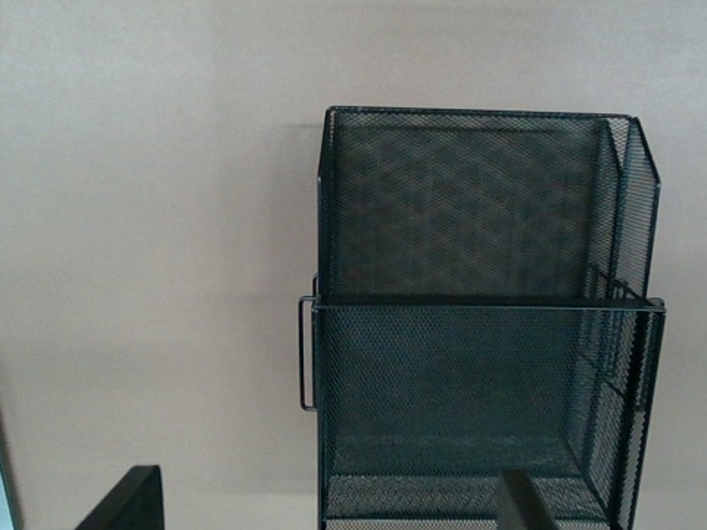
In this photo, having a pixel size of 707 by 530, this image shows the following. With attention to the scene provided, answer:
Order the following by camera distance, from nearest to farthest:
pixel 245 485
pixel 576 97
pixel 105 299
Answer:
1. pixel 576 97
2. pixel 105 299
3. pixel 245 485

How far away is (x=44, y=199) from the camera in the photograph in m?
0.533

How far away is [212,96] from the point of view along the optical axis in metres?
0.510

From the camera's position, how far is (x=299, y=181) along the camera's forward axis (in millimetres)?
525

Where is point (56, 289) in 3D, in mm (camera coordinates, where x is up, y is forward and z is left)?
(-24, 552, 284)

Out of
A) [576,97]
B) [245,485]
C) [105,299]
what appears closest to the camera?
[576,97]

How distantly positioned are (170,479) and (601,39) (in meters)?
0.597

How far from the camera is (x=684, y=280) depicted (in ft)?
1.760

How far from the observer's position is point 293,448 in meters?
0.586

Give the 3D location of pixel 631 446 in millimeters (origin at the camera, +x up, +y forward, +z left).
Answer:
(-141, 428, -215)

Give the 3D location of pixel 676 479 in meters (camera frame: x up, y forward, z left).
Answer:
(-0.228, 0.584, -0.343)

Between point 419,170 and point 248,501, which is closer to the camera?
point 419,170

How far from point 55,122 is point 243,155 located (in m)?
0.170

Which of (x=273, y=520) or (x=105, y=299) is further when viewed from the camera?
(x=273, y=520)

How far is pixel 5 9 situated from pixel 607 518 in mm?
663

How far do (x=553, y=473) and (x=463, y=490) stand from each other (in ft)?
0.389

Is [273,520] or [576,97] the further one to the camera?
[273,520]

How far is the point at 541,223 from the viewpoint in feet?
1.718

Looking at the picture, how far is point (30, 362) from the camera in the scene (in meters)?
0.570

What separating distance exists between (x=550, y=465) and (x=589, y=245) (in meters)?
0.222

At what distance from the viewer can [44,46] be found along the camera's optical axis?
504mm

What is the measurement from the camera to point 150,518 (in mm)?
143

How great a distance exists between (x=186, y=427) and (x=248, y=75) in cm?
35.0
